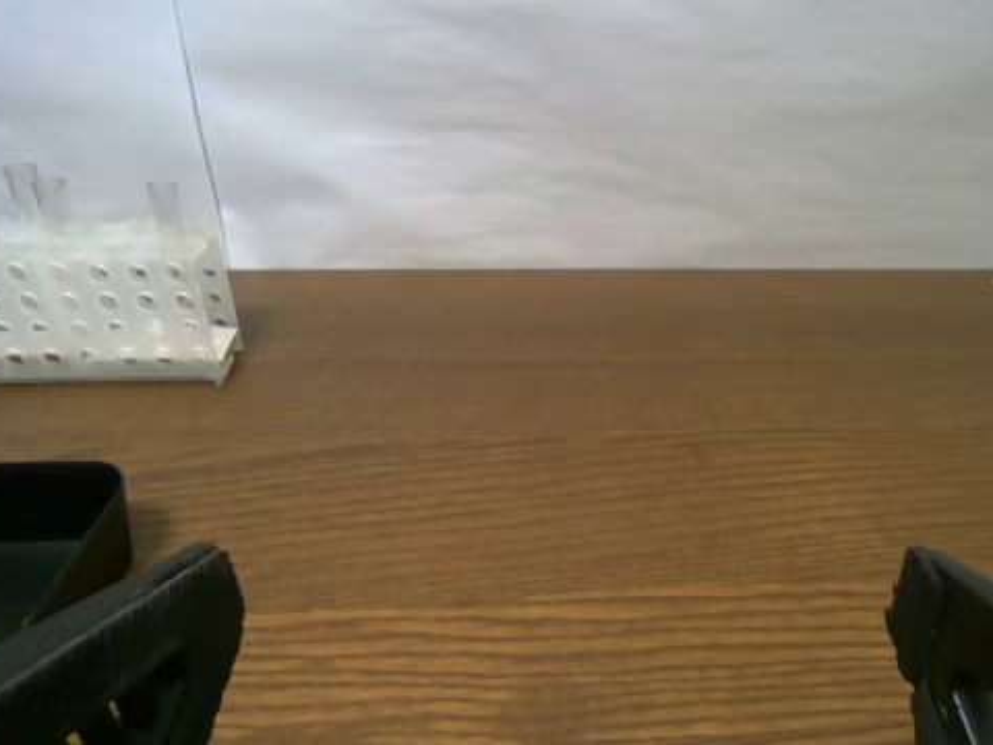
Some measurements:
fingertip proximity the tray @ (9, 543) or the rack @ (65, 311) = The tray
